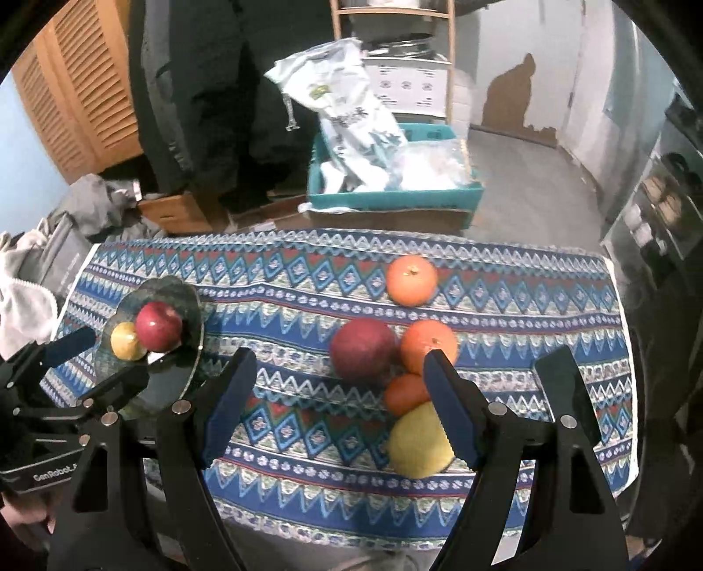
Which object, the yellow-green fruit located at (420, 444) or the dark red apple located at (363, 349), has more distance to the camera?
The dark red apple.
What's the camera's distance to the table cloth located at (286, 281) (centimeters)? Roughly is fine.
36 cm.
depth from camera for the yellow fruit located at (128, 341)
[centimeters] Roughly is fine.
30 cm.
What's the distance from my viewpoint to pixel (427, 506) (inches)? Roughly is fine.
8 in.
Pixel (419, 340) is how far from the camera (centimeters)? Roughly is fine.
27 cm.
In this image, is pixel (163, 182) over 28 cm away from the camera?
Yes.
